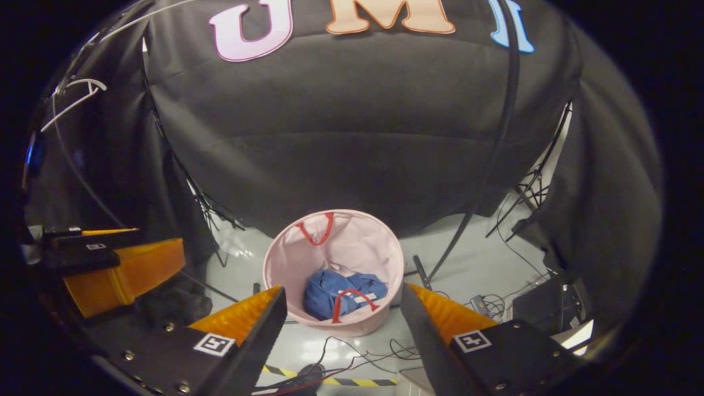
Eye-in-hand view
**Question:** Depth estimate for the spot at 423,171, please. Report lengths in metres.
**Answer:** Roughly 0.735 metres.

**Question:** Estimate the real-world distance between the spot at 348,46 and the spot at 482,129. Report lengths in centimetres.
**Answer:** Best guess: 49.3 centimetres.

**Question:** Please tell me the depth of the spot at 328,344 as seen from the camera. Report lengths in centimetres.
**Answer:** Looks like 70.5 centimetres.

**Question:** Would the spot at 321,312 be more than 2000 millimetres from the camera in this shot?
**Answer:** No.

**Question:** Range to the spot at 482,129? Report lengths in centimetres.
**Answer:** Estimated at 56.8 centimetres.

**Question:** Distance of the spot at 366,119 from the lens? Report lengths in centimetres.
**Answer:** That's 60.9 centimetres.

